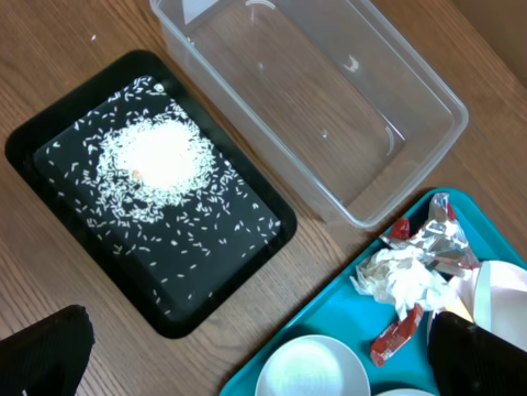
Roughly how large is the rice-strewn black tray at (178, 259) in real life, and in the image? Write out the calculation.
Real span ≈ 27.5 cm
Edge pixels: (70, 94), (239, 286)
Span in pixels = sqrt((239 - 70)^2 + (286 - 94)^2) = 256 px
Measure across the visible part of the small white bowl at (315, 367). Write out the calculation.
Real span ≈ 10.5 cm
Edge pixels: (265, 365), (361, 365)
Span in pixels = 361 - 265 = 96 px
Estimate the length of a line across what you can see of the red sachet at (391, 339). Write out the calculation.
Real span ≈ 8.1 cm
Edge pixels: (372, 359), (422, 309)
Span in pixels = sqrt((422 - 372)^2 + (359 - 309)^2) = 71 px
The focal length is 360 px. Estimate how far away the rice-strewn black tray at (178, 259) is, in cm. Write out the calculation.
Distance = focal length * real span / span in pixels = 360 * 27.5 / 256 = 38.7 cm
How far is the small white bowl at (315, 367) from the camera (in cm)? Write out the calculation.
Distance = focal length * real span / span in pixels = 360 * 10.5 / 96 = 39.4 cm
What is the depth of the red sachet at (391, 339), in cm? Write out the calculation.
Distance = focal length * real span / span in pixels = 360 * 8.1 / 71 = 41.1 cm
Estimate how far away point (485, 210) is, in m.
0.477
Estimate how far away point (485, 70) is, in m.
0.514
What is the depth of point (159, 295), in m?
0.390
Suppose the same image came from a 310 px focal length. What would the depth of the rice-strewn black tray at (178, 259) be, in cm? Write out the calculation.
Distance = focal length * real span / span in pixels = 310 * 27.5 / 256 = 33.3 cm
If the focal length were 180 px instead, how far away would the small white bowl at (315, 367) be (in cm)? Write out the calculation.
Distance = focal length * real span / span in pixels = 180 * 10.5 / 96 = 19.7 cm
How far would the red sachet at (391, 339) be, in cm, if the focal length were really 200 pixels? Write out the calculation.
Distance = focal length * real span / span in pixels = 200 * 8.1 / 71 = 22.8 cm
